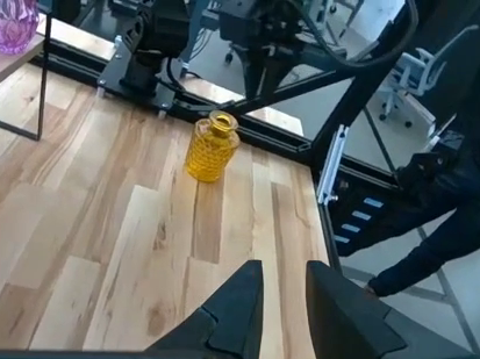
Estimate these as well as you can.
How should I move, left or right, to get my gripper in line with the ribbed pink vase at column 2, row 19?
left
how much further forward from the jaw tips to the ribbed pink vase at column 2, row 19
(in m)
0.290
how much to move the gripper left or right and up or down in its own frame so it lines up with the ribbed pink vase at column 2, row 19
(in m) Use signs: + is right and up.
(-0.245, 0.106)
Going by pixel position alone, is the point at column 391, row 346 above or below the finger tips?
below
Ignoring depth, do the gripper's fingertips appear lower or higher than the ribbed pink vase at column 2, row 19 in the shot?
lower
